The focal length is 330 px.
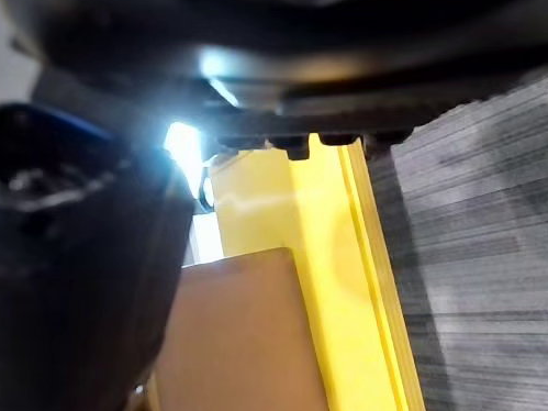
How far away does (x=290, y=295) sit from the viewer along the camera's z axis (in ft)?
2.266

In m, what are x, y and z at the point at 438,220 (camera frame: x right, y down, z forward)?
(0.349, 0.033, 0.701)

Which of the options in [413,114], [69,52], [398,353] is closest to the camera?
[69,52]

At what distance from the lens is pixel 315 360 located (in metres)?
0.696

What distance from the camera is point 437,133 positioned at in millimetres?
691

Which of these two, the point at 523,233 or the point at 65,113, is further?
the point at 523,233

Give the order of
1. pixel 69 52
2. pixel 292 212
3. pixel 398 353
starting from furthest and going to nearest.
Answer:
pixel 292 212, pixel 398 353, pixel 69 52

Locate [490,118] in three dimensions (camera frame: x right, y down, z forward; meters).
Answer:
(0.403, -0.162, 0.618)

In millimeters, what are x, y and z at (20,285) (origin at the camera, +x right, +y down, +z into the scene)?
(-36, 11, 48)

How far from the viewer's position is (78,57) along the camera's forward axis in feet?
0.159

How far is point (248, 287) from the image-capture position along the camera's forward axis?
626 millimetres

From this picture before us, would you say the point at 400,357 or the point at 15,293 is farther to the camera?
the point at 400,357

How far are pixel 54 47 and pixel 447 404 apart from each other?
2.978 feet

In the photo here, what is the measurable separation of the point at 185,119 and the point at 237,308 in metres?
0.575

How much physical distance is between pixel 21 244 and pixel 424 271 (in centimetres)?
78.9

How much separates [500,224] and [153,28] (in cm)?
72.5

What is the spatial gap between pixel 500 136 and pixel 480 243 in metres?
0.204

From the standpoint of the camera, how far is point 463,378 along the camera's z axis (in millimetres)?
687

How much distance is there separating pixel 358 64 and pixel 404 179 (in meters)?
0.756

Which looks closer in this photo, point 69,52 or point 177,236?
point 69,52

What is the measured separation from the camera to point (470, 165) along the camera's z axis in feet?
2.127

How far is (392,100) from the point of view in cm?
6.1

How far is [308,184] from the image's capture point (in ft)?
2.183
